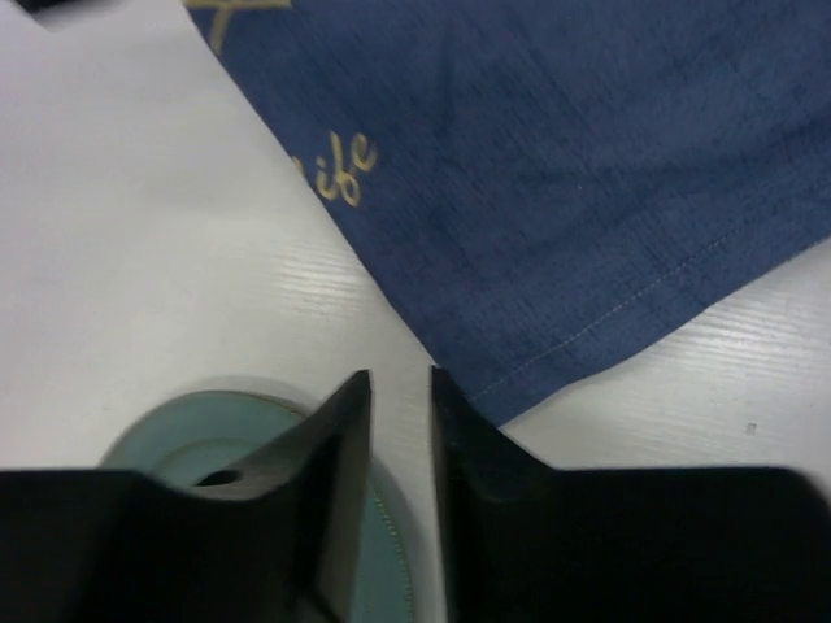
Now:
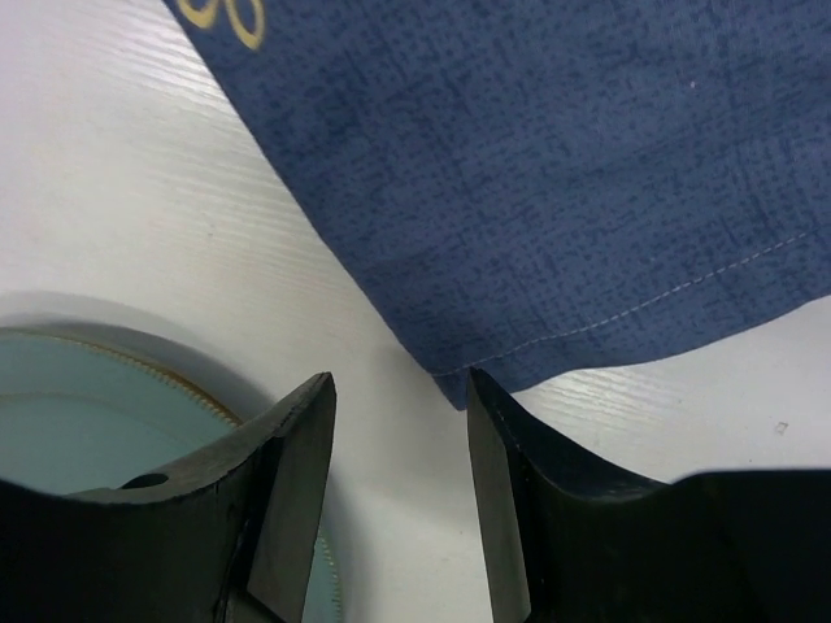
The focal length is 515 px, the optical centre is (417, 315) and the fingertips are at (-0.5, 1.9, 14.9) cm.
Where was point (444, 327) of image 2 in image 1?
[469, 354]
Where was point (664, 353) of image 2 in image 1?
[618, 358]
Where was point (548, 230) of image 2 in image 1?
[524, 283]
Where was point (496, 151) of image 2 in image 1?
[484, 239]
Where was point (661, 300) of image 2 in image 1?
[606, 319]
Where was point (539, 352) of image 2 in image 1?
[537, 370]
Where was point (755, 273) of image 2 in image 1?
[662, 292]
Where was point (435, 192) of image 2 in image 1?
[452, 268]
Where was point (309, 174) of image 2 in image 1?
[383, 270]
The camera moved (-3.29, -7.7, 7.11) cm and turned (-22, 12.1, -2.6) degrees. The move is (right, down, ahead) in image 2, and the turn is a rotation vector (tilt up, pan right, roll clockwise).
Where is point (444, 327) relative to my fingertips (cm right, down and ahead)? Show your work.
Same point in image 1: (469, 354)
Lens distortion: small
With the camera's turn undone = (469, 354) rotated by (22, -12.1, 2.6) degrees = (361, 150)
Shift in y = 150 - 327 = -177 px
Pixels from centre = 150 - 315 = -165 px
Depth = (focal length * move down - pixels from centre * move ahead) / shift = (515 * (-7.7) - (-165) * 7.11) / (-177) = (-3965.5 - (-1173.15)) / (-177) = -2792.35 / (-177) = 15.8 cm
Right of the camera = (x - centre x) * depth / focal length = (444 - 417) * 15.8 / 515 = 0.8 cm
Down from the camera = (y - centre y) * depth / focal length = (327 - 315) * 15.8 / 515 = 0.4 cm
From the fingertips = (right, down, depth) - fingertips = (0.8, 0.4, 15.8) - (-0.5, 1.9, 14.9) = (1.3, -1.5, 0.9) cm
If I closed now, would that point be between the fingertips? no
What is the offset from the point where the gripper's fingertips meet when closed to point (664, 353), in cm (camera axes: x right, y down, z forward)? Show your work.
Same point in image 1: (618, 358)
Lens distortion: small
With the camera's turn undone = (618, 358) rotated by (22, -12.1, 2.6) degrees = (507, 165)
Shift in y = 165 - 353 = -188 px
Pixels from centre = 165 - 315 = -150 px
Depth = (focal length * move down - pixels from centre * move ahead) / shift = (515 * (-7.7) - (-150) * 7.11) / (-188) = (-3965.5 - (-1066.5)) / (-188) = -2899 / (-188) = 15.4 cm
Right of the camera = (x - centre x) * depth / focal length = (664 - 417) * 15.4 / 515 = 7.4 cm
Down from the camera = (y - centre y) * depth / focal length = (353 - 315) * 15.4 / 515 = 1.1 cm
From the fingertips = (right, down, depth) - fingertips = (7.4, 1.1, 15.4) - (-0.5, 1.9, 14.9) = (7.9, -0.8, 0.5) cm
If I closed now, would that point be between the fingertips? no
